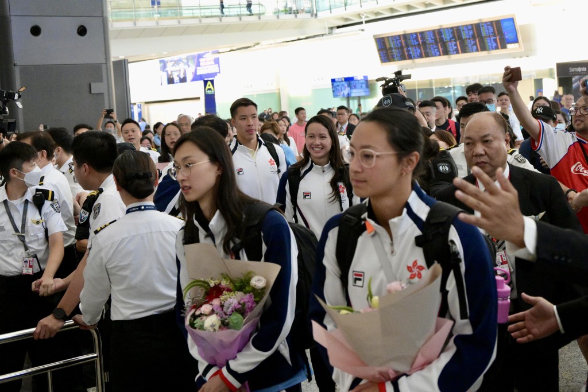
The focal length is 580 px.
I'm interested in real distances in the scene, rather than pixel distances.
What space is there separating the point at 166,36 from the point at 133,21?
1637 mm

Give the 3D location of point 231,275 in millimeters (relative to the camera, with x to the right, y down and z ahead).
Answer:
(-238, 300, 2211)

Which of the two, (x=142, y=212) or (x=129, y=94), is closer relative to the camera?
(x=142, y=212)

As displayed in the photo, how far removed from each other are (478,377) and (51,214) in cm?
315

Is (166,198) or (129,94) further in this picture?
(129,94)

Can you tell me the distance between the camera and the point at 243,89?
2748 cm

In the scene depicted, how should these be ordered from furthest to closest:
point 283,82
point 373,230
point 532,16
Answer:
point 283,82, point 532,16, point 373,230

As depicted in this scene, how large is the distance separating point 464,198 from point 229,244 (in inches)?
41.0

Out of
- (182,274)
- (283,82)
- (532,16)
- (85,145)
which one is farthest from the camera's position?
(283,82)

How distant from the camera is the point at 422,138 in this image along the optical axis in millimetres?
1918

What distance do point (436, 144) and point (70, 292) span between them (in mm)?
2178

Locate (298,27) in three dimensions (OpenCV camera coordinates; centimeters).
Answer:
(17, -676, 2342)

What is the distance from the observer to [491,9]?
18453mm

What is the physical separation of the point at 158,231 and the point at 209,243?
1.57 feet

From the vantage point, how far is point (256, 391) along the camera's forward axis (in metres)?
2.29

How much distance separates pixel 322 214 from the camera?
163 inches

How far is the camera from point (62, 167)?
5590 mm

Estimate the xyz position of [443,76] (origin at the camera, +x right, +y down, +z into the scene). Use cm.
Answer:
(524, -419, 2045)

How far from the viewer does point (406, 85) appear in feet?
70.1

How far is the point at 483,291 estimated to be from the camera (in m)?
1.66

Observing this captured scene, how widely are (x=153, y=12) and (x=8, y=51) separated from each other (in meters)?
11.4

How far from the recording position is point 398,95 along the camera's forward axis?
4305 millimetres
